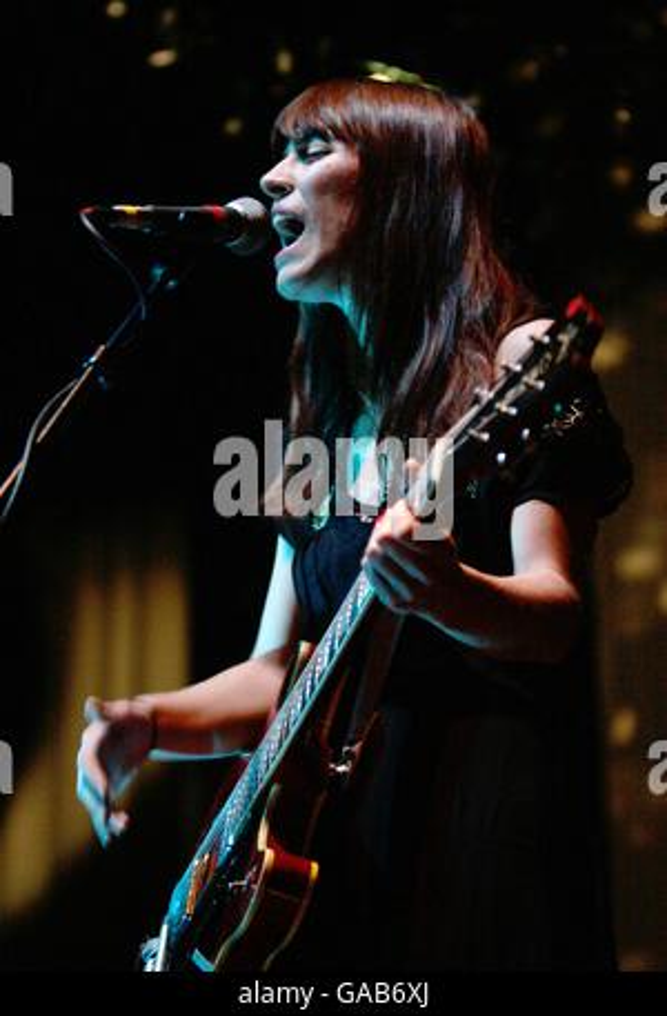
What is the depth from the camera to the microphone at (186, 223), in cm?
261.6
